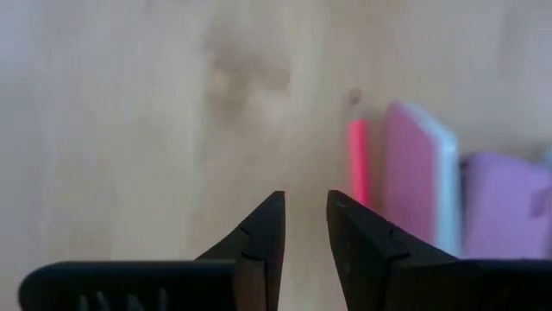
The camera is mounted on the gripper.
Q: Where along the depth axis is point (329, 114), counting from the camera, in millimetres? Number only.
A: 138
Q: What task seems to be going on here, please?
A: The gripper may be moving in to pick up one of the objects on the pale surface, though the exact task isn't clear.
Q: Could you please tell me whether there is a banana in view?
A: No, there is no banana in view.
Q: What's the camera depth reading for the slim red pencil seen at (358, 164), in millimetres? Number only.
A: 137
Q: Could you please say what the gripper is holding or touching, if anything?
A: Nothing, as far as can be seen
